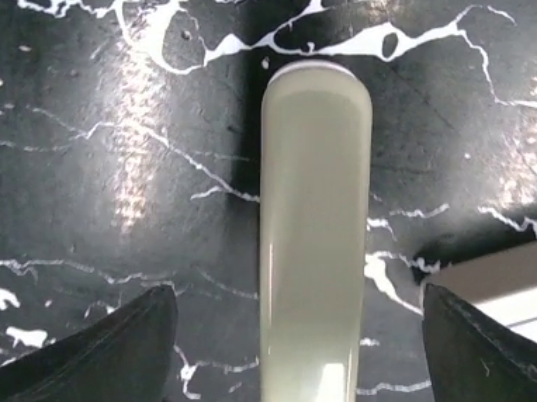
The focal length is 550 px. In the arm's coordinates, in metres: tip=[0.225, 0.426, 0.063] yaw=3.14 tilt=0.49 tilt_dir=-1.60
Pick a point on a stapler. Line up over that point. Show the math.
Stapler: pixel (314, 248)
Spot straight below the gripper: (297, 298)
Offset right in the picture: about 0.004 m
Offset up in the picture: about 0.015 m
Picture right, in the arm's axes = (cos(yaw), sin(yaw)) = (cos(3.14), sin(3.14)) = (-1.000, 0.002)
Picture up, in the arm's axes = (-sin(yaw), cos(yaw)) = (-0.002, -1.000)
Move = offset right * picture right + offset up * picture up = 0.004 * (-1.000, 0.002) + 0.015 * (-0.002, -1.000) = (-0.004, -0.015) m
New position = tip + move = (0.225, 0.426) + (-0.004, -0.015) = (0.221, 0.411) m
Distance to move = sqrt((-0.004)^2 + (-0.015)^2) = 0.016 m
Lined up before the move (within 0.02 m)? 0.016 < 0.02, so yes
